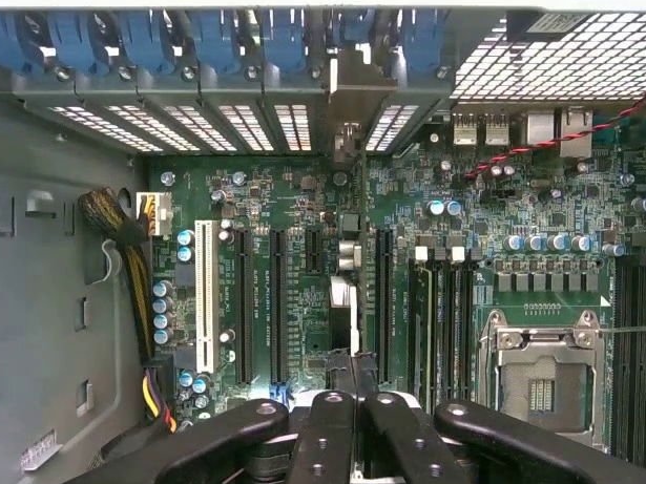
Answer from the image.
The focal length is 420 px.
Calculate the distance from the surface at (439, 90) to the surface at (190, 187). 15.9 centimeters.
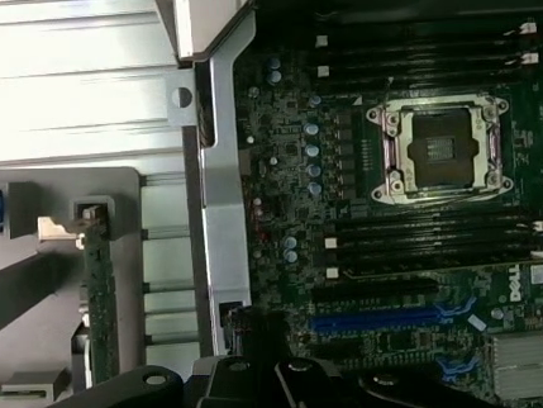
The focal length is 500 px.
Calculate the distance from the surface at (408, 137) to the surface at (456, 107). 4.1 centimeters.
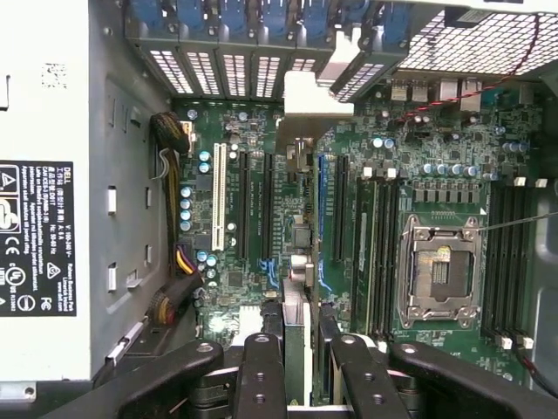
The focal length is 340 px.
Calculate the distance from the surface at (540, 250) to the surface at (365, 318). 17.5 centimeters.
